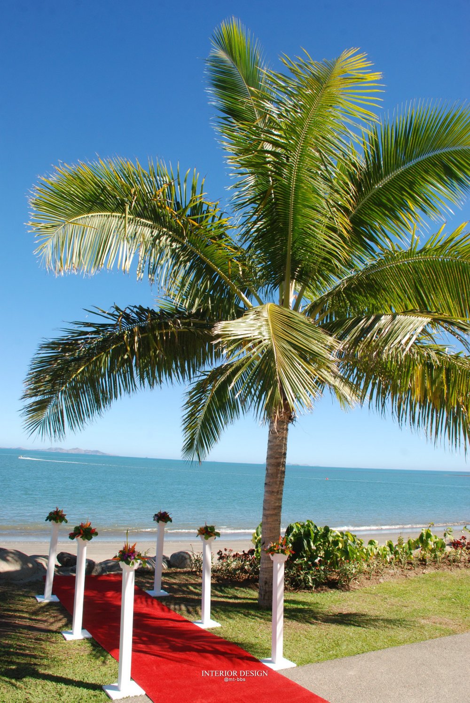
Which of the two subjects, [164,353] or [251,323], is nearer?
[251,323]

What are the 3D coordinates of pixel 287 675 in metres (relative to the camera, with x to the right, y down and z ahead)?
(0.50, 3.08, 4.78)

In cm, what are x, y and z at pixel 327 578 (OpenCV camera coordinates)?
(160, 390, 864)

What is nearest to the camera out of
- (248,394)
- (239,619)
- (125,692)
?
(125,692)

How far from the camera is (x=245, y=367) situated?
169 inches

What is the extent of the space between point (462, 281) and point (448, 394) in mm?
1341

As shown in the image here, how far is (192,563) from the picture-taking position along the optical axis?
32.5 feet

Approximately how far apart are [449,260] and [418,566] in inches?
290

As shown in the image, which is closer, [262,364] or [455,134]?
[262,364]

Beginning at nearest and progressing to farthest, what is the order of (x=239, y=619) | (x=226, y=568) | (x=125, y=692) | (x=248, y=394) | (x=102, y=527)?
(x=125, y=692) < (x=248, y=394) < (x=239, y=619) < (x=226, y=568) < (x=102, y=527)

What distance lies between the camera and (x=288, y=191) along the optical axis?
5801 millimetres

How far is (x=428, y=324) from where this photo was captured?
6.02m

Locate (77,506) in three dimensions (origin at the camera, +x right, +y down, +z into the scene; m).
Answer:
(-10.48, 10.29, 33.47)

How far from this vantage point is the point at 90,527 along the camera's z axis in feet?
19.8

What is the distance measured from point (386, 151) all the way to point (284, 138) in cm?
177

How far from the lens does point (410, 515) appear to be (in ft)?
115

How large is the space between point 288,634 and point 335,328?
3.70m

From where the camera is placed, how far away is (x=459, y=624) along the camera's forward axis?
22.0 ft

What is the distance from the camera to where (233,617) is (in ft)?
21.7

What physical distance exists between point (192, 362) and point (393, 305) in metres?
2.93

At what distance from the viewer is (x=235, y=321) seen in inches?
180

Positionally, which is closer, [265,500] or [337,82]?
[337,82]

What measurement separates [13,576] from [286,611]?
4.40m
